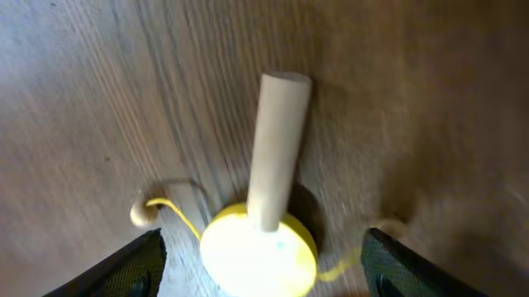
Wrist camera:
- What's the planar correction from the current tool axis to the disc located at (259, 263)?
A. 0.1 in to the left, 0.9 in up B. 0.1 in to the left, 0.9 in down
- B. 0.1 in to the left, 0.9 in down
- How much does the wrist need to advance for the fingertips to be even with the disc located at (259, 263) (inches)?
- 0.4 in
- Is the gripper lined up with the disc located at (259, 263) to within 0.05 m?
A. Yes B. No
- A. Yes
